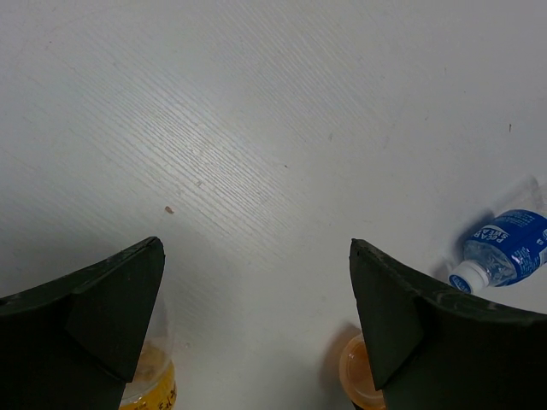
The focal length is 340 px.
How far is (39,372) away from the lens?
7.1cm

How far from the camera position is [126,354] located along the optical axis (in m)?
0.112

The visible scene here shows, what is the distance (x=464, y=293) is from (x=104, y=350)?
10.1 centimetres

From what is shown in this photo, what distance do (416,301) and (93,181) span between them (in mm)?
214

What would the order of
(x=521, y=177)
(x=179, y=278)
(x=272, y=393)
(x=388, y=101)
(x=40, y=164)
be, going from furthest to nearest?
(x=521, y=177), (x=388, y=101), (x=272, y=393), (x=179, y=278), (x=40, y=164)

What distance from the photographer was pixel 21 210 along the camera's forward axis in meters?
0.209

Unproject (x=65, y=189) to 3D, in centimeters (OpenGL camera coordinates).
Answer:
(-13.2, 1.2, -21.8)

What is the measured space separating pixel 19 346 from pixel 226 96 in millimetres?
225

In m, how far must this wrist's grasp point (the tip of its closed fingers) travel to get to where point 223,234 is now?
0.117

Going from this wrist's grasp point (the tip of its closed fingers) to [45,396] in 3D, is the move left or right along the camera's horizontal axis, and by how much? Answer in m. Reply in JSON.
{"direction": "left", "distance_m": 0.045}

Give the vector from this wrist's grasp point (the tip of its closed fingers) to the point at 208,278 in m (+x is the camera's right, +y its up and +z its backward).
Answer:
(-0.040, -0.038, -0.110)

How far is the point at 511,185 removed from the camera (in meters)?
0.406

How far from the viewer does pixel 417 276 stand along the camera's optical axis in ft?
0.322

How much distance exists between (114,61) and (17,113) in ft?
0.226

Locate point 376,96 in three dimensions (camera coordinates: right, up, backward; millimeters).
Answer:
(104, 106, -316)

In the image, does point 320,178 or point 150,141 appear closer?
point 150,141

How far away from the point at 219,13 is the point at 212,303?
0.223m

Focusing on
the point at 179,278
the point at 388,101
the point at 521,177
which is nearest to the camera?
the point at 179,278

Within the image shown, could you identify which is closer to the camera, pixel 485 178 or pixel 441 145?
pixel 441 145

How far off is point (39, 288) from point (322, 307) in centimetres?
25.2

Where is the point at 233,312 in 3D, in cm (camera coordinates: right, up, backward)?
(-2.7, -8.4, -27.0)

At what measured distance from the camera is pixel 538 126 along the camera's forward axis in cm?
42.2

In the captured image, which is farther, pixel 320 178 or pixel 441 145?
pixel 441 145

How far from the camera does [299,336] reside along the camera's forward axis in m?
0.296

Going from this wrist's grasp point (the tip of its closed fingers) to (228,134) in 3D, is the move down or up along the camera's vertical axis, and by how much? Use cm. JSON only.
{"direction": "up", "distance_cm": 7.4}

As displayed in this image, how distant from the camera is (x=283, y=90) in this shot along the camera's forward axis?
278 mm

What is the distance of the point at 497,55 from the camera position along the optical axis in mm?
383
